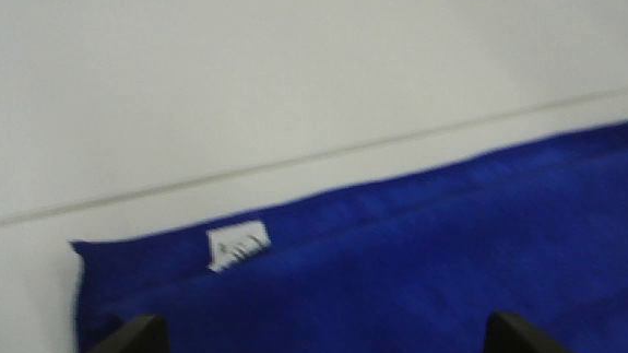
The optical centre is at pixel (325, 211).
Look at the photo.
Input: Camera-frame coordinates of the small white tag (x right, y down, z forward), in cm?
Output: -4.1, 1.5, 24.5
